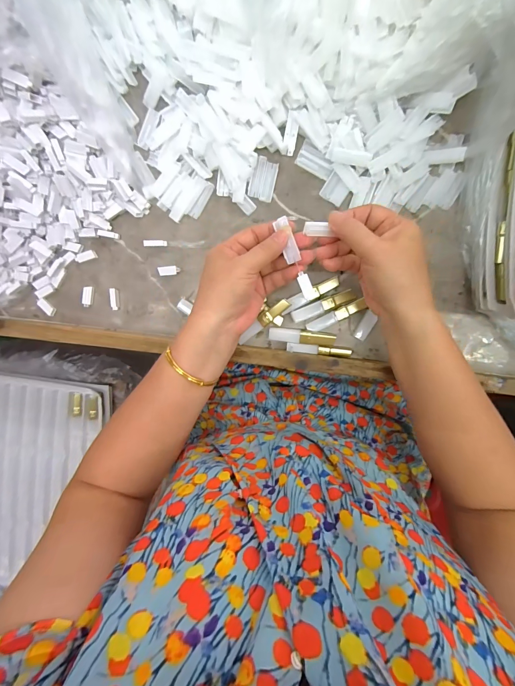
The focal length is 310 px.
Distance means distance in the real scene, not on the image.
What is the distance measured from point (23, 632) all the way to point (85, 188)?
1.237 feet

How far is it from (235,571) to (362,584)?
0.079 m

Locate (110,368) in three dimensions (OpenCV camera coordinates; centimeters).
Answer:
(-27.8, 4.7, 59.7)

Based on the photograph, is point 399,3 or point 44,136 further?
point 44,136

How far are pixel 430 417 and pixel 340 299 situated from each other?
15.1cm

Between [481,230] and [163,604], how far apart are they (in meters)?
0.413

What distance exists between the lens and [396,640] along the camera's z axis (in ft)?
0.558

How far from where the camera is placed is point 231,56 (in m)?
0.317

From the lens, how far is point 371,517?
0.217 metres

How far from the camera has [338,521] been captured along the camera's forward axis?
8.88 inches

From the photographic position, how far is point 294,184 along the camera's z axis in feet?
1.175

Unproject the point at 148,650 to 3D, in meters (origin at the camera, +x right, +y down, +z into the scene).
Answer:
(-0.055, 0.154, 0.158)

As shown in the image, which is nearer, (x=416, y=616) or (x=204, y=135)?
(x=416, y=616)

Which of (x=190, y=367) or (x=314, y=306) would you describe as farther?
(x=314, y=306)

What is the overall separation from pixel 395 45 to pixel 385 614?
0.442 meters

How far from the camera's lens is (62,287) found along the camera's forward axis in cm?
38.6

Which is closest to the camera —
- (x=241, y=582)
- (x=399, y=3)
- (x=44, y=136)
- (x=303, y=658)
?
(x=303, y=658)

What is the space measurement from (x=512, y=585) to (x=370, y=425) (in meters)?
0.191

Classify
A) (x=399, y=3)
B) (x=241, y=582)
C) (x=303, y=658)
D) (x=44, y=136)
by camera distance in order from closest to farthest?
(x=303, y=658)
(x=241, y=582)
(x=399, y=3)
(x=44, y=136)

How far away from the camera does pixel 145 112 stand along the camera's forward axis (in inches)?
13.88

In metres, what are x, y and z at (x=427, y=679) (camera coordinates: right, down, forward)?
(0.084, 0.167, 0.156)

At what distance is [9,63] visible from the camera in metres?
0.298

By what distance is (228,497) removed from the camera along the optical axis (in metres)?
0.232
